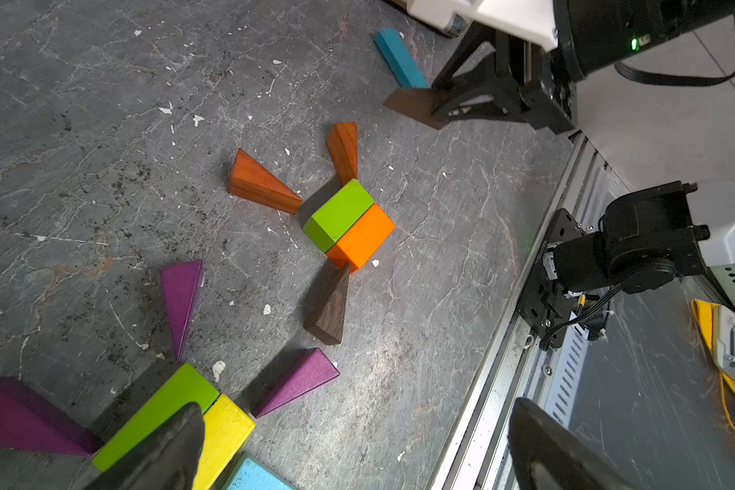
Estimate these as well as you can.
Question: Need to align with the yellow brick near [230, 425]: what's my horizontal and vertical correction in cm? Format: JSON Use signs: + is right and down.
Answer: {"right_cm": -7.8, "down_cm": 9.0}

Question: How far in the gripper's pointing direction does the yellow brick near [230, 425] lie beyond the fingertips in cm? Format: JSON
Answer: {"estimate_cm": 6.2}

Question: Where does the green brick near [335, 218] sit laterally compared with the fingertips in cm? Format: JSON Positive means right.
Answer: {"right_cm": -1.8}

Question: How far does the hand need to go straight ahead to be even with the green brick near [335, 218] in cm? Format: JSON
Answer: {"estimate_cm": 18.6}

